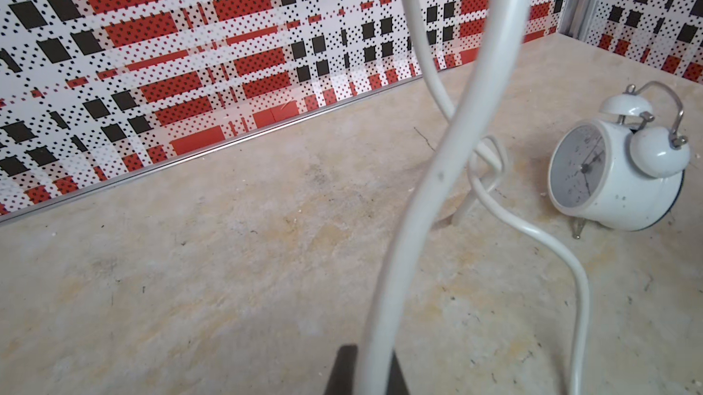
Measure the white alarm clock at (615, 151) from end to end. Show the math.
True span ≈ 9.8 cm
Endpoints: (607, 99), (628, 230)
Apparent span = √((628 − 607)² + (230 − 99)²) = 133 px
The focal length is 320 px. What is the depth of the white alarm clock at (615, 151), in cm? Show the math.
Distance from the camera = focal length × true span ÷ apparent span = 320 × 9.8 ÷ 133 = 23.6 cm
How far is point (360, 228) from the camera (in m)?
0.307
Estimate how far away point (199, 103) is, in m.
0.442
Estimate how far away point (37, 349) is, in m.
0.252
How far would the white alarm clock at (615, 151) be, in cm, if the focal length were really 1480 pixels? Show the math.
Distance from the camera = focal length × true span ÷ apparent span = 1480 × 9.8 ÷ 133 = 109.1 cm
